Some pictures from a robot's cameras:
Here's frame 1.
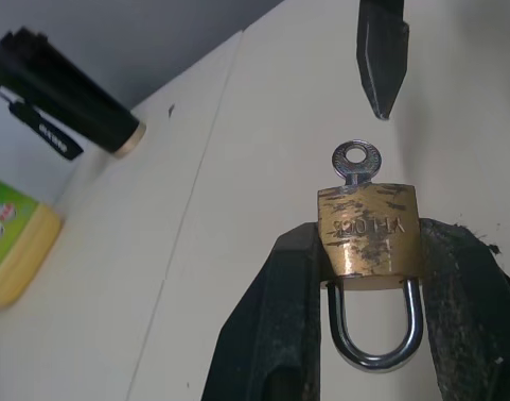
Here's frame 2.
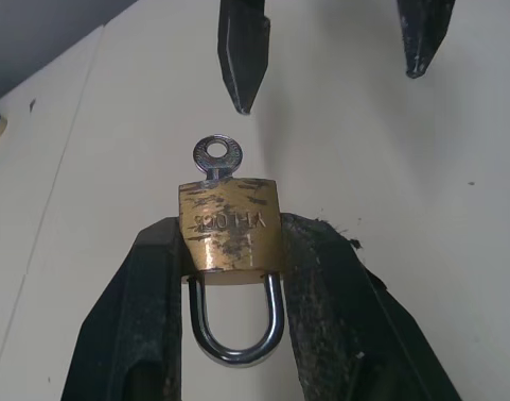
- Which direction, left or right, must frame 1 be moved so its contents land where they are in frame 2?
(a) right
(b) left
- b
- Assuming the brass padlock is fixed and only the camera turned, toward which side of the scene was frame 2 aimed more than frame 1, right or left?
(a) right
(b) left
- a
